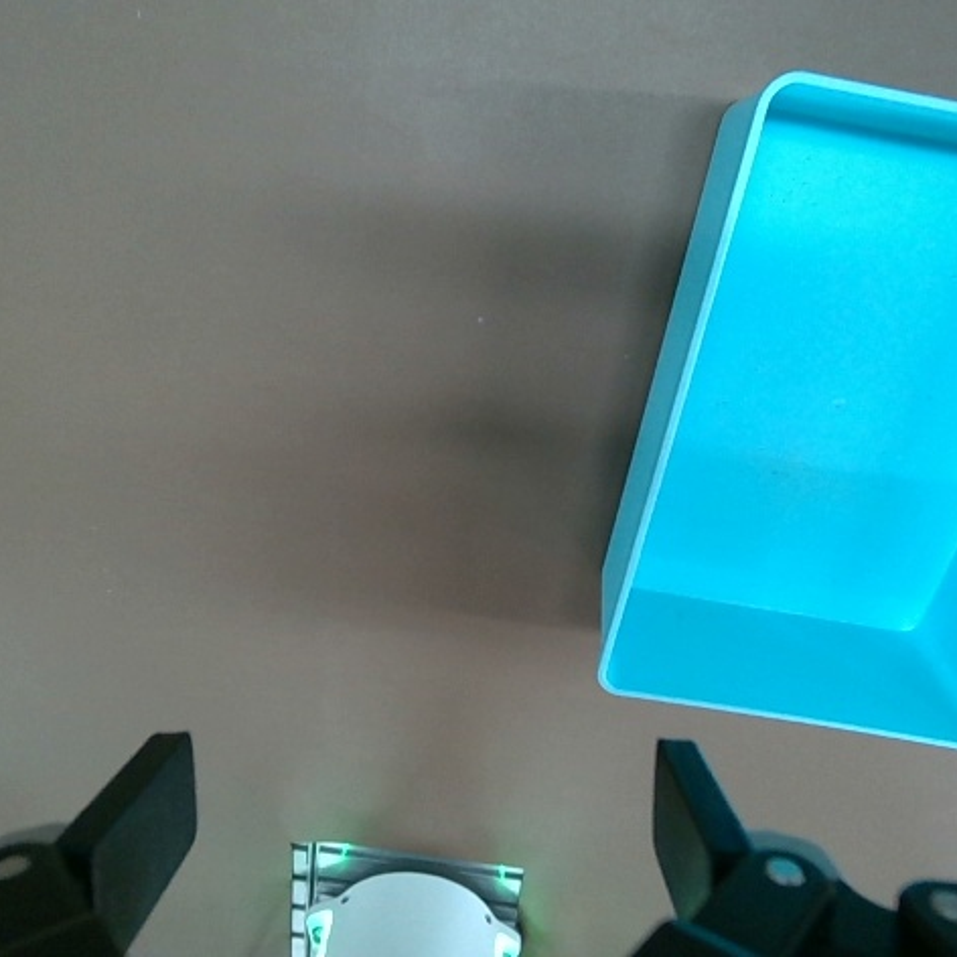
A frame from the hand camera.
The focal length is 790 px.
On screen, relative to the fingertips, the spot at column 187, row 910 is lower.
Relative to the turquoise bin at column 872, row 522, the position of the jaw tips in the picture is lower.
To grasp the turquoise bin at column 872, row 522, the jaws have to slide right.
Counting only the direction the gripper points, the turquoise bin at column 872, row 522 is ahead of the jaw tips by 13.1 in.
